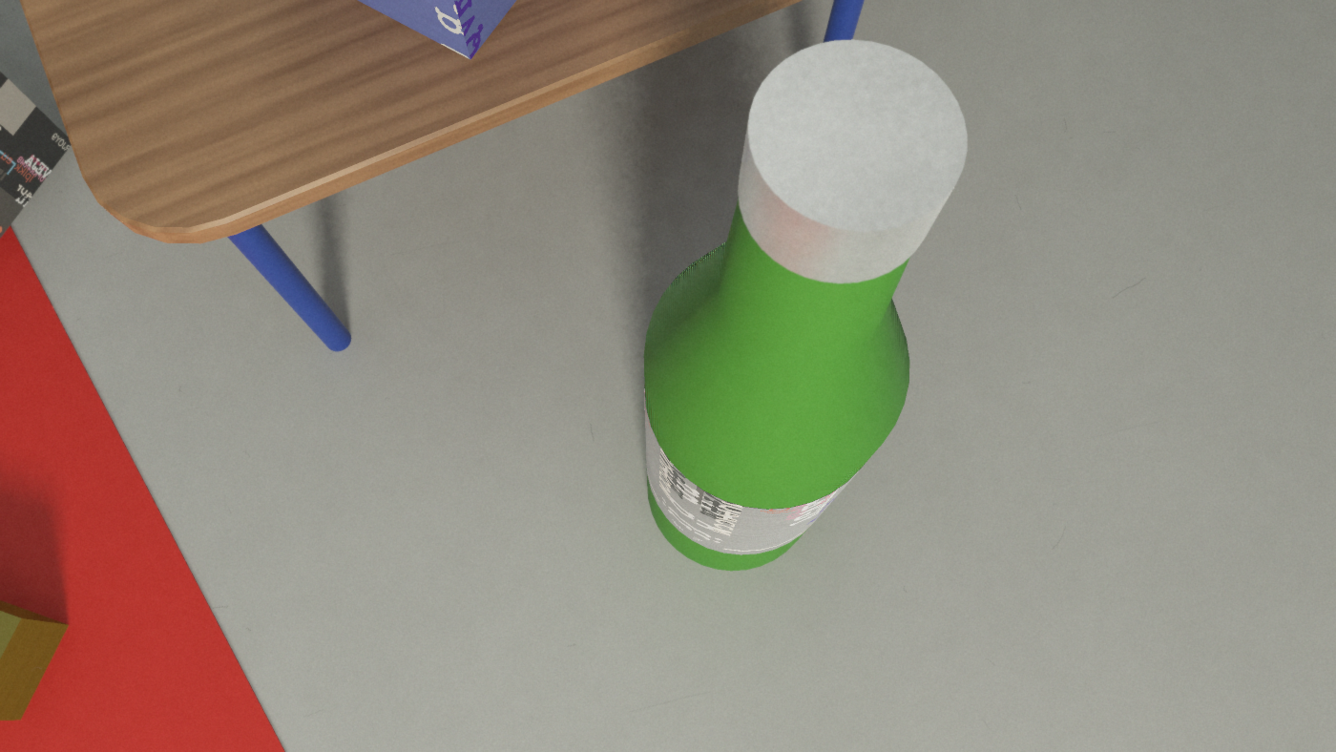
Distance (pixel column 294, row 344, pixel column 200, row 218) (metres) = 0.13
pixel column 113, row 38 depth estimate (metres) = 0.26
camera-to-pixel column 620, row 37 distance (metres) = 0.27
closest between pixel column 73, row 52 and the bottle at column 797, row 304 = bottle at column 797, row 304
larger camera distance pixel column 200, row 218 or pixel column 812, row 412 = pixel column 200, row 218
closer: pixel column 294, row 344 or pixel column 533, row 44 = pixel column 533, row 44
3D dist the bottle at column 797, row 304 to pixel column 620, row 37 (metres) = 0.14
